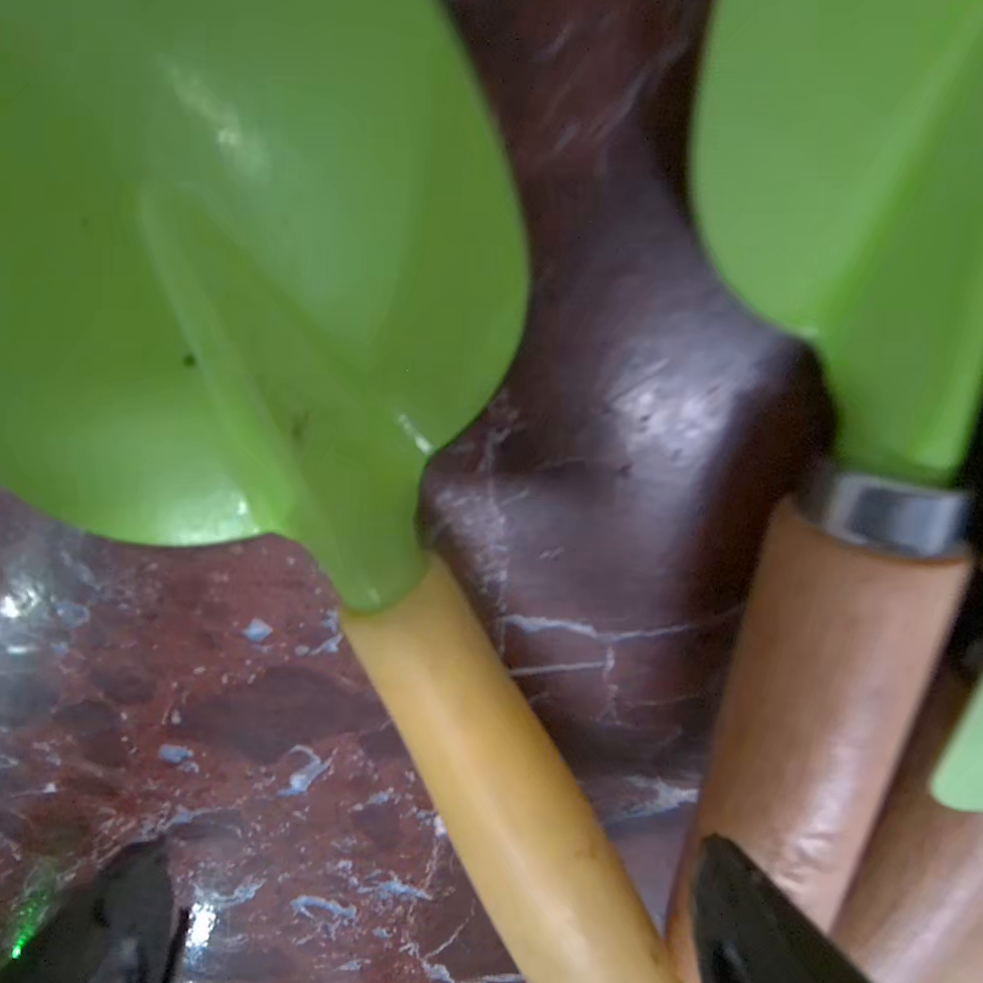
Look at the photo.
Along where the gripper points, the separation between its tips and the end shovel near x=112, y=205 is 1.7 cm.
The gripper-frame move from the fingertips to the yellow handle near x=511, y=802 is 1.2 cm to the right, 0.4 cm up and 0.9 cm forward.
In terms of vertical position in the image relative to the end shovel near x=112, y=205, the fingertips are further down.
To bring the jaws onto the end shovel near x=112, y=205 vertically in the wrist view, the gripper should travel 8.1 cm up.
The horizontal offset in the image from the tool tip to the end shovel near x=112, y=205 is 3.4 cm to the left.
